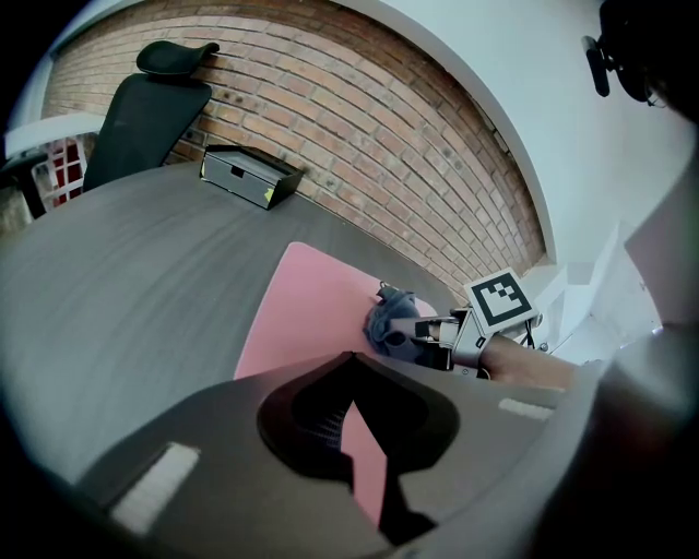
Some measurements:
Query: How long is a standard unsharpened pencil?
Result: About 19 cm
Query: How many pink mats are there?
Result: One
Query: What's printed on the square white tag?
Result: It has a black square marker with a blocky white pattern inside.
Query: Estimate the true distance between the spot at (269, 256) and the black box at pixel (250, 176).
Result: Roughly 210 millimeters in a straight line.
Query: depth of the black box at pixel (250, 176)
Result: Approximately 292 millimeters.
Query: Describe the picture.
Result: A fisheye view of a grey table with a pink mat, where another gripper device holds a bluish-grey cloth, with a box, an office chair and a brick wall behind.
